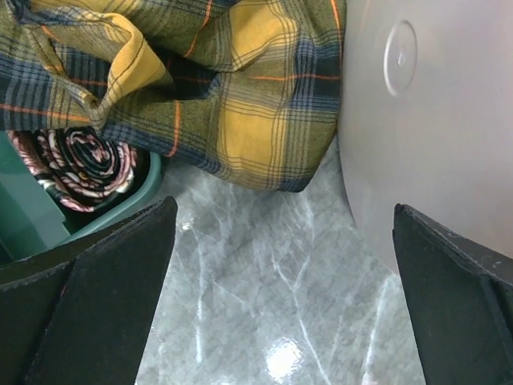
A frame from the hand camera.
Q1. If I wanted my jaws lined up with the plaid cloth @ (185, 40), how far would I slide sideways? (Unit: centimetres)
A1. 6.0 cm to the left

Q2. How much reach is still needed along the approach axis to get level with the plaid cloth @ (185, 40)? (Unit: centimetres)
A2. 11.2 cm

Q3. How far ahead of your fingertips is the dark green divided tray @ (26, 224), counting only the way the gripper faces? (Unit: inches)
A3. 2.0 in

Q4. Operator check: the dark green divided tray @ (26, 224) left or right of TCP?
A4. left

